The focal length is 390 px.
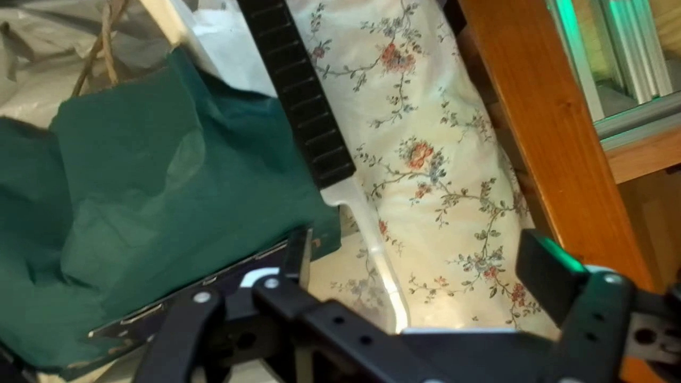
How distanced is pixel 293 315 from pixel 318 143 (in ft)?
0.49

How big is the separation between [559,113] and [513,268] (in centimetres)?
21.6

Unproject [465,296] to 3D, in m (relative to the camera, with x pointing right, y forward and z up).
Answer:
(0.158, 0.507, -0.133)

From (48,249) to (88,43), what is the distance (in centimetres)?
16.7

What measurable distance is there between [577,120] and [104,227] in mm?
412

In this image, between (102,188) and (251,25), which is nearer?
(251,25)

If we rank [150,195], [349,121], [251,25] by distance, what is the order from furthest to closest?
[349,121] > [150,195] > [251,25]

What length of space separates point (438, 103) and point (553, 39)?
151mm

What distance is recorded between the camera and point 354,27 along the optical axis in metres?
0.49

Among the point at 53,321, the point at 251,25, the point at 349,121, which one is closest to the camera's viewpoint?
the point at 251,25

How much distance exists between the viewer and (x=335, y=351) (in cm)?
8.3

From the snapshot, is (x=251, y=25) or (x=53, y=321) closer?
(x=251, y=25)

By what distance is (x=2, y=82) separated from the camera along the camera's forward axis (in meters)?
0.31

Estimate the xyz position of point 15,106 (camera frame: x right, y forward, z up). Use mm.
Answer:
(-252, 300, 67)

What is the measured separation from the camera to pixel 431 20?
1.602 feet

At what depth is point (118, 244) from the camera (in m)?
0.30

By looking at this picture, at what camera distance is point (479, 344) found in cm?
9.1

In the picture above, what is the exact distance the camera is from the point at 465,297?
1.665ft

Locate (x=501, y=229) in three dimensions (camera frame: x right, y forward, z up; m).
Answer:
(0.199, 0.492, -0.045)

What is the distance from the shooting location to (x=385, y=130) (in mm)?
493

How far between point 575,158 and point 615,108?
0.533 ft

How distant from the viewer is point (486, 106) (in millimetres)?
506

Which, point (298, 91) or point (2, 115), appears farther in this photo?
point (2, 115)
